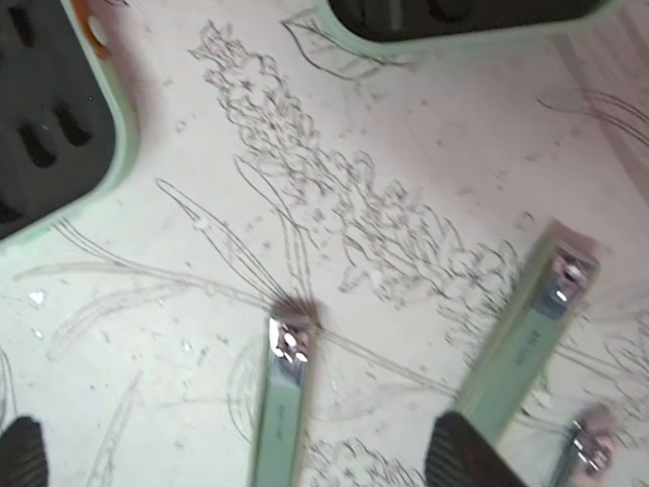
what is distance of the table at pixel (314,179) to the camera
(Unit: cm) The table at pixel (314,179) sits about 22 cm away.
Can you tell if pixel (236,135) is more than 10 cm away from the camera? yes
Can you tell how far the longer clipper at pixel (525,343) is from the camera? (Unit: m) About 0.22 m.
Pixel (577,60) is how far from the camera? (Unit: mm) Maybe 213 mm.
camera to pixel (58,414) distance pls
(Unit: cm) About 23 cm from the camera.
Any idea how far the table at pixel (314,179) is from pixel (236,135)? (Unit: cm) Around 3 cm, point to point.
